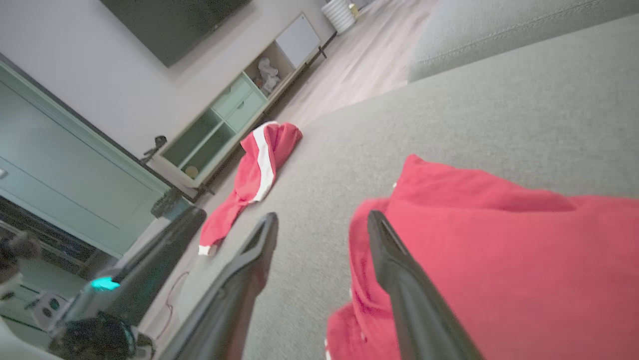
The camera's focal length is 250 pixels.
the spot at pixel <587, 346> distance from viewpoint	7.2 cm.
depth gap the spot at pixel <290, 268> vs the spot at pixel <569, 155>	11.0 cm.
3D distance between the spot at pixel <587, 346> and the spot at pixel <102, 16>	276.3 cm.
Euclidean distance the spot at pixel <569, 155> to the spot at pixel <477, 216>	8.8 cm.
